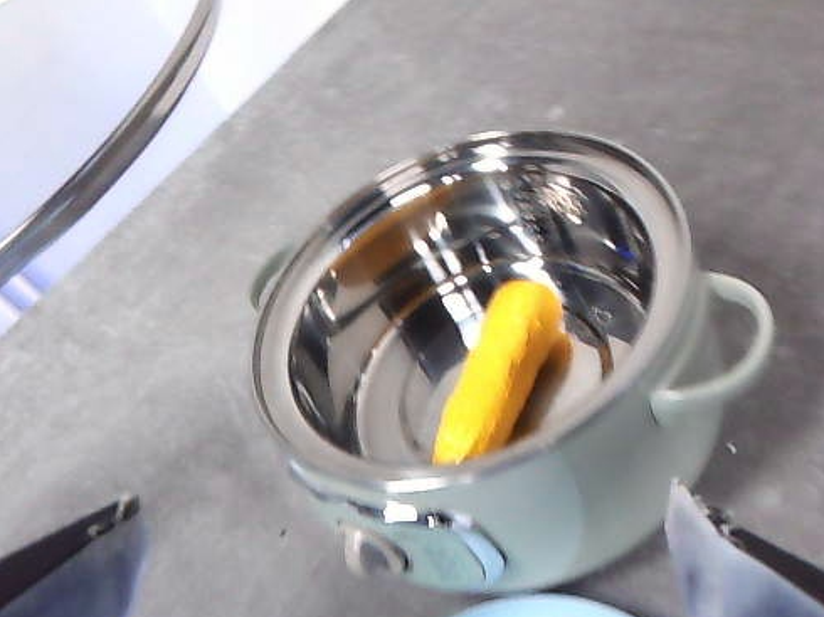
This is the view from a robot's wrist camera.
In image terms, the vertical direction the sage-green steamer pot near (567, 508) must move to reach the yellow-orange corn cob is up.
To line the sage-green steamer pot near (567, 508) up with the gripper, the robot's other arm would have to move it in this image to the left.
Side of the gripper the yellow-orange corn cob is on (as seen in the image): right
